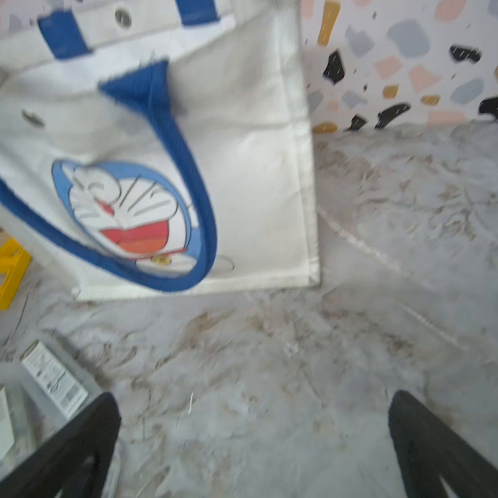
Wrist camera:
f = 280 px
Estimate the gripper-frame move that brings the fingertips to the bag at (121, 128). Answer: Left: 0.085 meters; up: 0.072 meters; forward: 0.123 meters
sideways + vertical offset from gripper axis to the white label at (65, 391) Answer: Left: 0.195 meters; down: 0.162 meters
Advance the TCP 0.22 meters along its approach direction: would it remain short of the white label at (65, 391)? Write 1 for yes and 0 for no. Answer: 0
